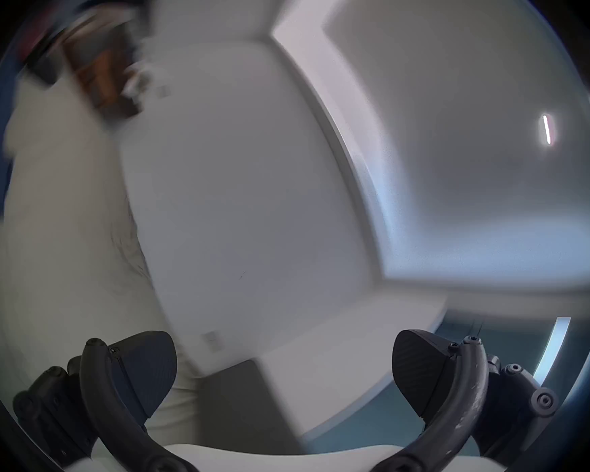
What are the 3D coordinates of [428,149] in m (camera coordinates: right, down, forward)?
(0.426, -0.274, 0.476)

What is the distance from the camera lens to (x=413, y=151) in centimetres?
52.0

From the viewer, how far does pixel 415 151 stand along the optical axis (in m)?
0.514

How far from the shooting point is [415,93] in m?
0.410

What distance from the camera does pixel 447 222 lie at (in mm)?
514

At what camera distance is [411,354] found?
0.069 metres

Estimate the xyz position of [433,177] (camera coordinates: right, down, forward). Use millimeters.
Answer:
(452, -188, 502)

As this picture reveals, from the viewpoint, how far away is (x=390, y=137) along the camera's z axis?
55.8 cm

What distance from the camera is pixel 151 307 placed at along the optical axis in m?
0.683

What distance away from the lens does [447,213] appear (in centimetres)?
50.5

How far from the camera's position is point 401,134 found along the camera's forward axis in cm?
52.4

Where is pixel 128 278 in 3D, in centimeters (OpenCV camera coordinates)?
(-77.5, 19.9, 65.7)
